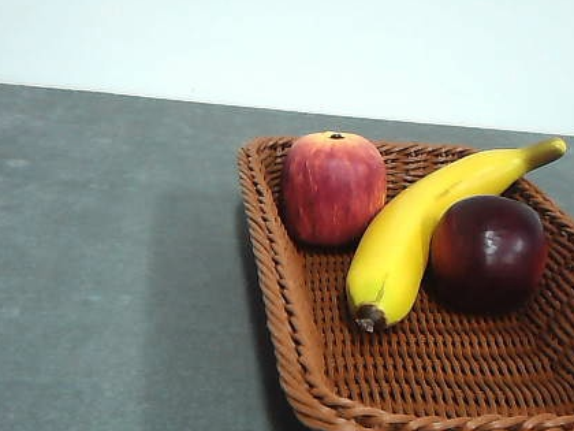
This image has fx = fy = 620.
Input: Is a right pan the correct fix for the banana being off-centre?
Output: yes
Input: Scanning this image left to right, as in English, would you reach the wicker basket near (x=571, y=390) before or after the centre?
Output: after
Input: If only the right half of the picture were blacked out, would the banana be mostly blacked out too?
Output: yes
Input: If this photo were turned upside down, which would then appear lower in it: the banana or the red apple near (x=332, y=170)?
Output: the red apple
